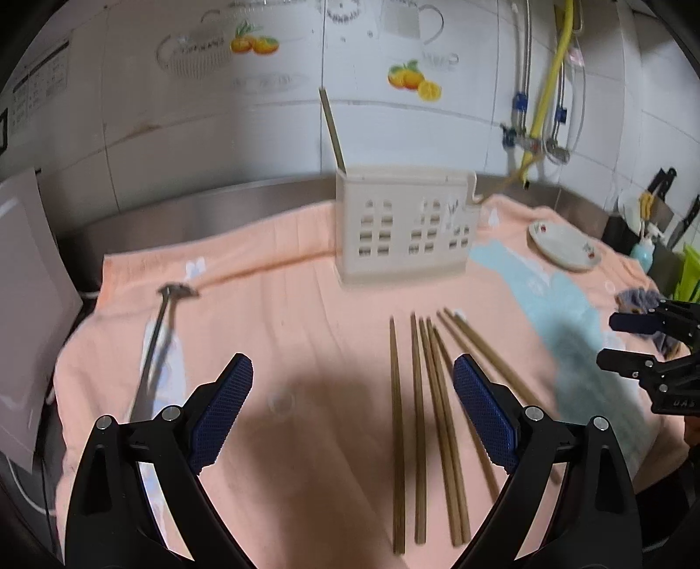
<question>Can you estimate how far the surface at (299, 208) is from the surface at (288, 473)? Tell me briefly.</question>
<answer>It's about 32.5 centimeters.</answer>
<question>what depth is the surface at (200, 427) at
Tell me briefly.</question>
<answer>I'd say 6.2 centimeters.</answer>
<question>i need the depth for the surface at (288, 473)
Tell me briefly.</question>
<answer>About 15.9 centimeters.</answer>
